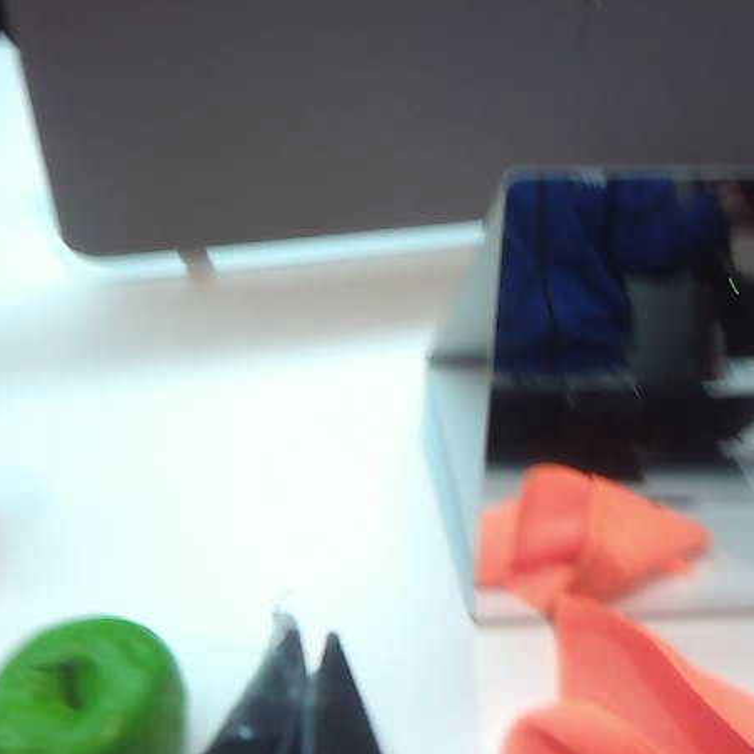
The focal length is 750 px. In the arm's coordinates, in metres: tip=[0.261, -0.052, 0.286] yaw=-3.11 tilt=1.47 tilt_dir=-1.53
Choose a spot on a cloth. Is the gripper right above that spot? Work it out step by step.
Cloth: at (668, 699)
Going straight down, the gripper lands: below the picture
Gap right in the picture: about 0.135 m
Gap up in the picture: about 0.140 m
Picture right, in the arm's axes = (cos(yaw), sin(yaw)) = (cos(-3.11), sin(-3.11)) = (-1.000, -0.032)
Picture up, in the arm's axes = (-sin(yaw), cos(yaw)) = (0.032, -1.000)
Move = gap right * picture right + gap up * picture up = 0.135 * (-1.000, -0.032) + 0.140 * (0.032, -1.000) = (-0.131, -0.144) m
Target = tip + move = (0.261, -0.052) + (-0.131, -0.144) = (0.130, -0.196) m
Distance to move = sqrt((-0.131)^2 + (-0.144)^2) = 0.195 m
Lined up (within 0.02 m)? 0.195 >= 0.02, so no
